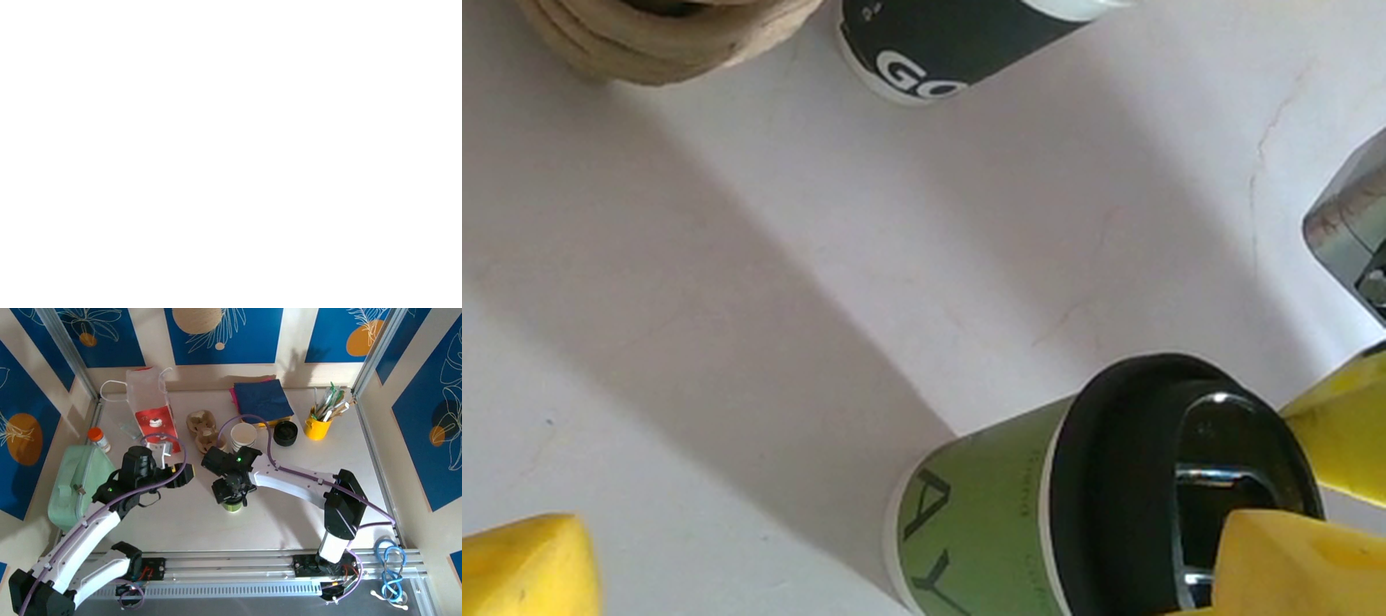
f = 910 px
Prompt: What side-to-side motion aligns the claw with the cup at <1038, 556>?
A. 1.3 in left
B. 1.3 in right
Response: B

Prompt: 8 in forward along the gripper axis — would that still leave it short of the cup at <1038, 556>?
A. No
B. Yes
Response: A

